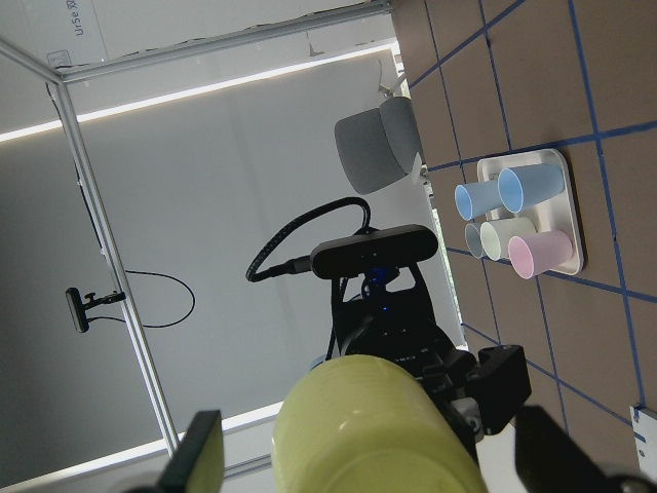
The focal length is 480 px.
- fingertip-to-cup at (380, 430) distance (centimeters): 0.6
